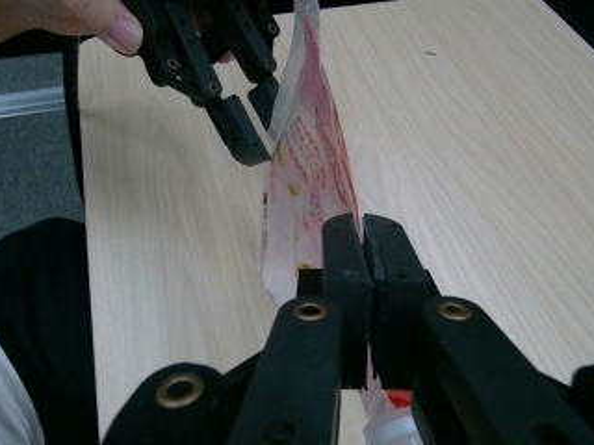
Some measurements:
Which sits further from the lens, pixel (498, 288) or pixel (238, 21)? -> pixel (498, 288)
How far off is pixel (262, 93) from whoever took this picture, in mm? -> about 240 millimetres
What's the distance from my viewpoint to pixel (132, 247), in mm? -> about 322 millimetres
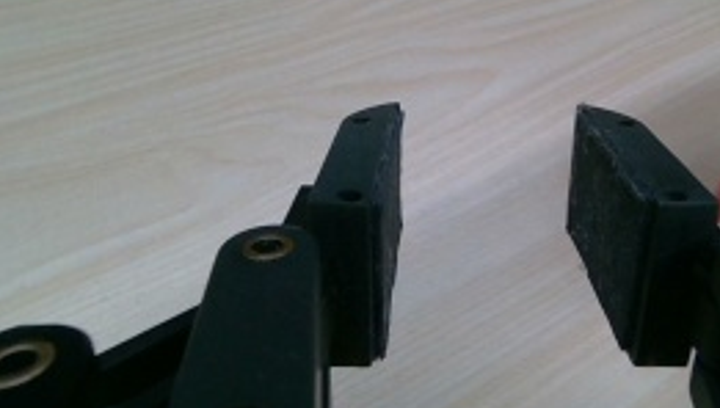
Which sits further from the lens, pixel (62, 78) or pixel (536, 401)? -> pixel (62, 78)
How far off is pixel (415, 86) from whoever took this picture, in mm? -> about 237 millimetres
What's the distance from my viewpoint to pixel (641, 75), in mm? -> about 246 millimetres
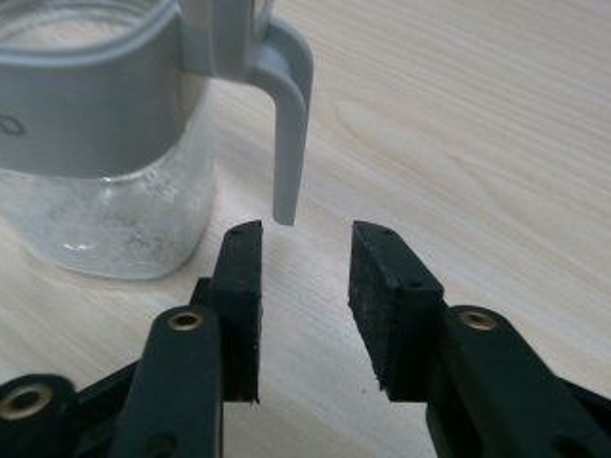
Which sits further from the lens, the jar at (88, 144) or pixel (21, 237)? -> pixel (21, 237)
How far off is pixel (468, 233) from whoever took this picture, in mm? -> about 202 millimetres
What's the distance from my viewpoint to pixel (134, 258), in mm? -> about 152 millimetres
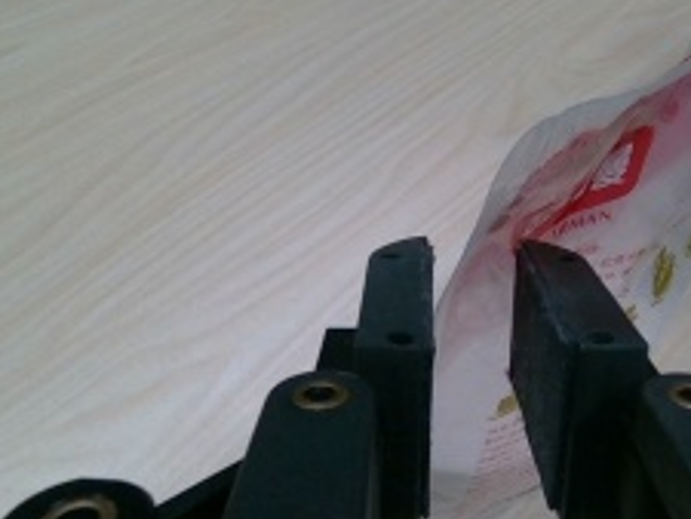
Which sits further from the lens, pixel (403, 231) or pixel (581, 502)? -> pixel (403, 231)
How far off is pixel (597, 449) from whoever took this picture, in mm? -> about 80 millimetres
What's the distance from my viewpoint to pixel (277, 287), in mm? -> about 312 millimetres
